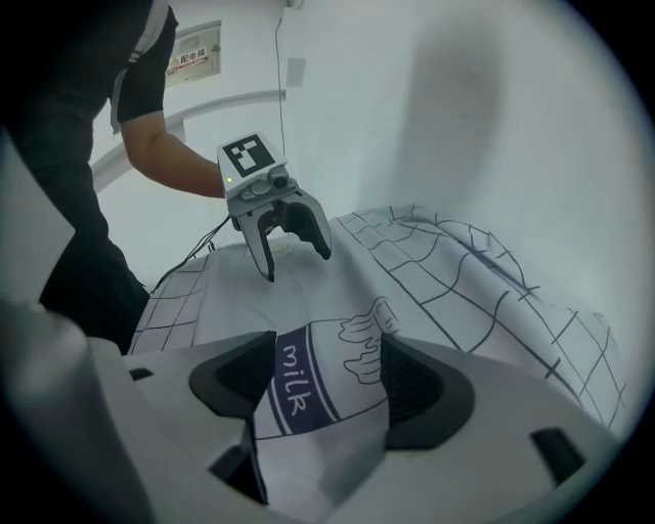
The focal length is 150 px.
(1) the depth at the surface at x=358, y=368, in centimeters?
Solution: Approx. 10.3 cm.
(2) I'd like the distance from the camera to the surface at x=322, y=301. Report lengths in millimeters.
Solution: Approx. 173 mm.
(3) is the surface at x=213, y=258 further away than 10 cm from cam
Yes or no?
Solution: Yes.
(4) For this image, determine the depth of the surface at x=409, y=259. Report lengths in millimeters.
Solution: Approx. 216 mm.
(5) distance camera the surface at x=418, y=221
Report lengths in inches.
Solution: Approx. 12.2 in.
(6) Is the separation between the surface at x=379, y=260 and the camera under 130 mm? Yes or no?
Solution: No.
